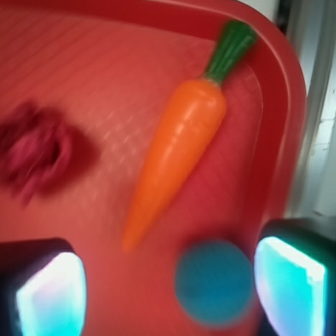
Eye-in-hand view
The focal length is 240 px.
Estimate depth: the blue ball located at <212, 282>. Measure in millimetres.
roughly 101 mm
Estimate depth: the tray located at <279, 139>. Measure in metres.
roughly 0.117 m
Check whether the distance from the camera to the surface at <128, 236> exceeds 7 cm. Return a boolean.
true
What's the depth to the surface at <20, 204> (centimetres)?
roughly 13.5 cm
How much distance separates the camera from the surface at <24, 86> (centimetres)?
roughly 13.3 cm
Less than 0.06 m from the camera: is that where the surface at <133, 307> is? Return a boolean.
false
